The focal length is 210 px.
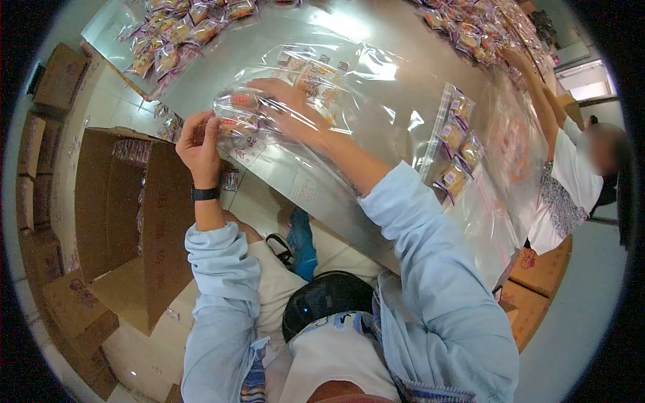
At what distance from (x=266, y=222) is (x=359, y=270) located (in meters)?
0.658

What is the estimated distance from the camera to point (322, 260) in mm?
469

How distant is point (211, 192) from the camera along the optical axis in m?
0.320

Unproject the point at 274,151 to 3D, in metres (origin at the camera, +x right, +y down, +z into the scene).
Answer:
(-0.078, -0.085, 0.357)

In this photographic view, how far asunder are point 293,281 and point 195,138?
36.7 centimetres

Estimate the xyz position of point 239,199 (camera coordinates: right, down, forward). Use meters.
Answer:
(-0.382, -0.002, 0.959)

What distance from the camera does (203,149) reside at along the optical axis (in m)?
0.280

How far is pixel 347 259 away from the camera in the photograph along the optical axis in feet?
1.448

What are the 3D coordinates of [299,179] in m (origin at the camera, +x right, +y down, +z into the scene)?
(-0.033, -0.036, 0.371)

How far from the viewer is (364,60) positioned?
0.362 m

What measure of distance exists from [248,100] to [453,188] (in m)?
0.441

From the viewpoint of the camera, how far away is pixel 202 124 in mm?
264

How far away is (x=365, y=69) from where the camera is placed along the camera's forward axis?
36.3 centimetres

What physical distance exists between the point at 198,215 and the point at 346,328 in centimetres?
31.3

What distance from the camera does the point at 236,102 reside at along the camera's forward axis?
285 millimetres

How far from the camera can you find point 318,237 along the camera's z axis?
18.41 inches

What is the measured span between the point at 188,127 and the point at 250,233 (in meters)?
0.279

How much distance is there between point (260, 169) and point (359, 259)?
280 millimetres
